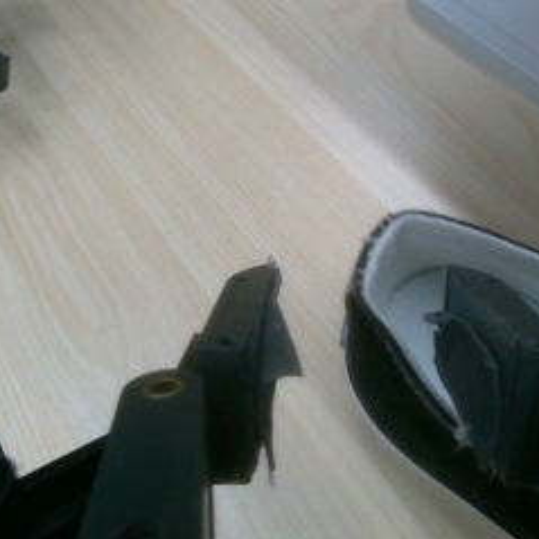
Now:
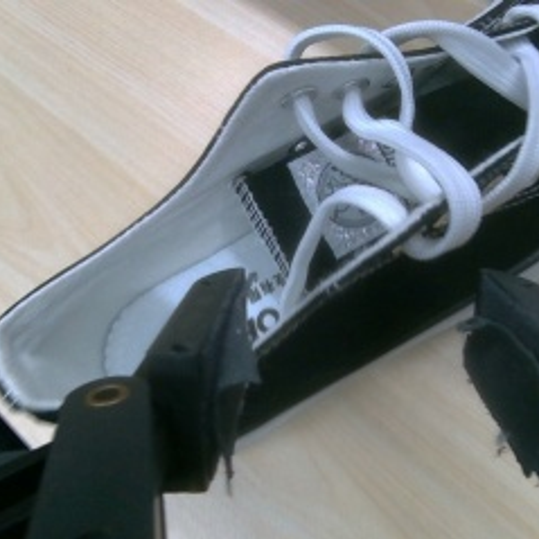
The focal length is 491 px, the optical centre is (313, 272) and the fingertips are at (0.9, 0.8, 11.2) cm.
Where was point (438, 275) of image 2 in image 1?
out of view
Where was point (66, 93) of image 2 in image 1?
[221, 269]
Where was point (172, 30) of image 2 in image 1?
[353, 220]
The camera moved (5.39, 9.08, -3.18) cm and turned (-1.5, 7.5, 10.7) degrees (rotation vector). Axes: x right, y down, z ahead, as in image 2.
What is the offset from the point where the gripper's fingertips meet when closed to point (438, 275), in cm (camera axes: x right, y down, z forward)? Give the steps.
Match in image 1: out of view, so can't triangulate
Depth by eye: about 15.8 cm
Right of the camera = (x - centre x) * depth / focal length = (438 - 313) * 15.8 / 491 = 4.0 cm
Down from the camera = (y - centre y) * depth / focal length = (275 - 272) * 15.8 / 491 = 0.1 cm
From the fingertips = (right, down, depth) - fingertips = (4.0, 0.1, 15.8) - (0.9, 0.8, 11.2) = (3.1, -0.7, 4.6) cm
Between the fingers? no
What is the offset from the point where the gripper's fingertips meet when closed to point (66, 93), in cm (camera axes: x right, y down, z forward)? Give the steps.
Match in image 1: (221, 269)
Lens distortion: small
Without the rotation = (221, 269) rotated by (1.5, -7.5, -10.7) degrees = (153, 280)
Shift in y = 280 - 93 = 187 px
Pixels from centre = 280 - 272 = 8 px
Depth = (focal length * move down - pixels from centre * move ahead) / shift = (491 * 9.08 - 8 * (-3.18)) / 187 = (4458.28 - (-25.44)) / 187 = 4483.72 / 187 = 24.0 cm
Right of the camera = (x - centre x) * depth / focal length = (66 - 313) * 24.0 / 491 = -12.1 cm
Down from the camera = (y - centre y) * depth / focal length = (93 - 272) * 24.0 / 491 = -8.7 cm
From the fingertips = (right, down, depth) - fingertips = (-12.1, -8.7, 24.0) - (0.9, 0.8, 11.2) = (-13.0, -9.5, 12.8) cm
Between the fingers? no
